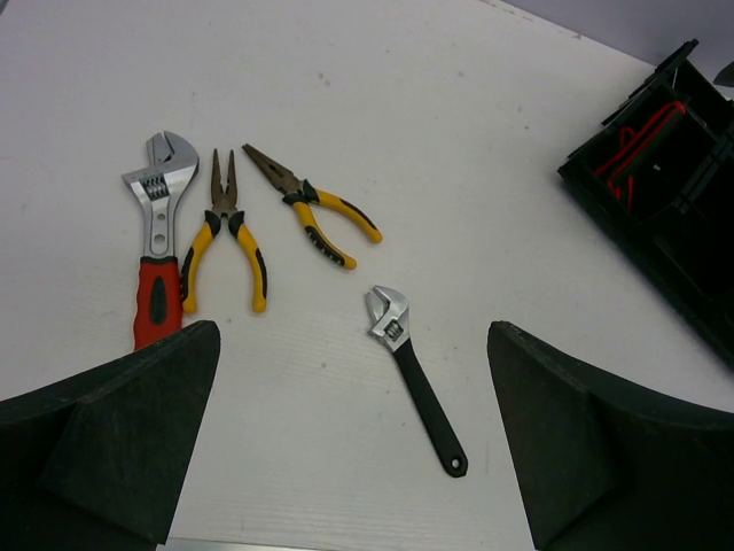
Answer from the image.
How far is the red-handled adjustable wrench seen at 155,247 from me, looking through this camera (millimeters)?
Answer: 381 millimetres
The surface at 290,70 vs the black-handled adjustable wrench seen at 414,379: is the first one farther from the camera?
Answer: yes
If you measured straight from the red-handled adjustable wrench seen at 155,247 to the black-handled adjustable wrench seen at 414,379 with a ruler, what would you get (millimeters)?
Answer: 257 millimetres
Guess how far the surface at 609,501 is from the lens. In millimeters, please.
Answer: 75 millimetres
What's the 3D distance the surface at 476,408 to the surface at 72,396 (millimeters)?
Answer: 398 millimetres
